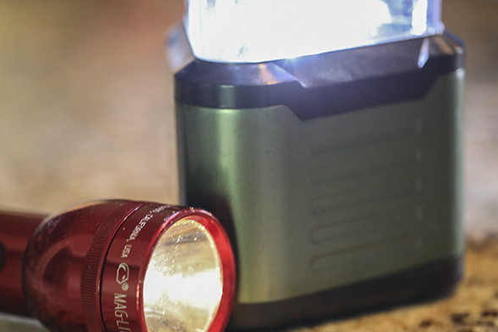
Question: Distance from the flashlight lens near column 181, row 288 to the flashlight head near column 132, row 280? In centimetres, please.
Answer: 3.2

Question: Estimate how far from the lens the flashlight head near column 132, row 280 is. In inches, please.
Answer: 14.6

